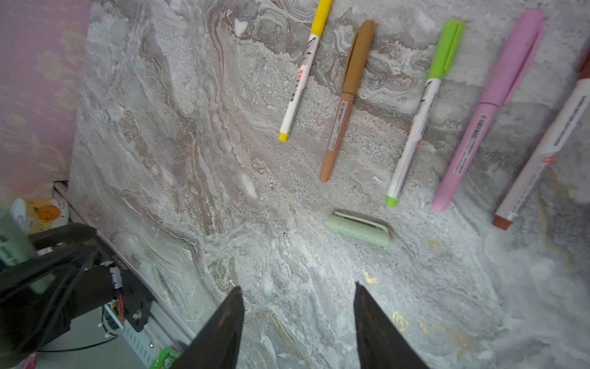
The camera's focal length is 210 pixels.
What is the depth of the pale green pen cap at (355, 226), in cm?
18.0
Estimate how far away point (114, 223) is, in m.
0.386
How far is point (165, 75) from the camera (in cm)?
30.9
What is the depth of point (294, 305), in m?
0.231
